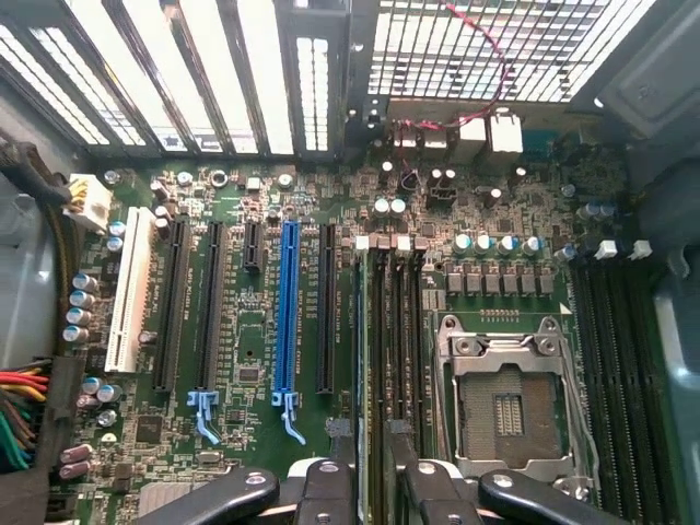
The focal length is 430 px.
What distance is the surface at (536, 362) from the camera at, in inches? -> 8.9 inches
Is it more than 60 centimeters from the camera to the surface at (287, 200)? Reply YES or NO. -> NO
